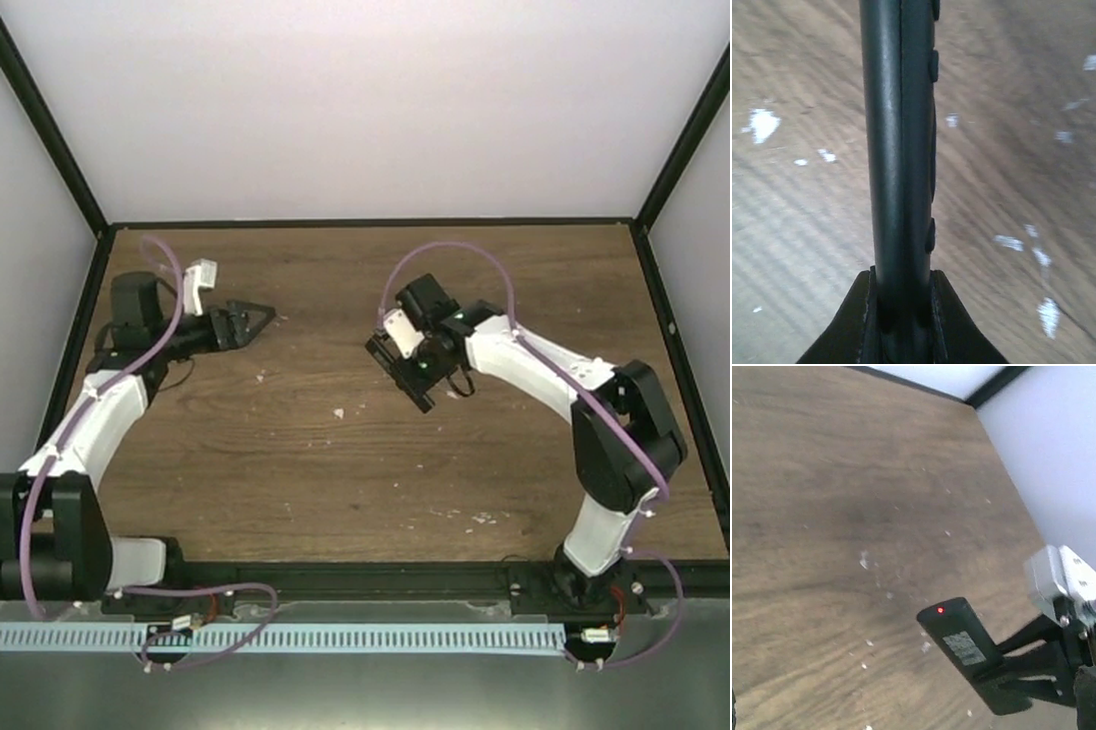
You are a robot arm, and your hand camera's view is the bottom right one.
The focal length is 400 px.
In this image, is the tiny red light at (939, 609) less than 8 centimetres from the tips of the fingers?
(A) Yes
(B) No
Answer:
(B) No
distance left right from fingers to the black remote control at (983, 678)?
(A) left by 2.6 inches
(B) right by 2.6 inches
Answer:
(B) right by 2.6 inches
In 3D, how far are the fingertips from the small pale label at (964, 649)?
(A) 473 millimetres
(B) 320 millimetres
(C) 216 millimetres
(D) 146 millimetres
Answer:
(C) 216 millimetres
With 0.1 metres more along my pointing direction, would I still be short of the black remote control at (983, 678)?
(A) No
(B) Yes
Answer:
(B) Yes
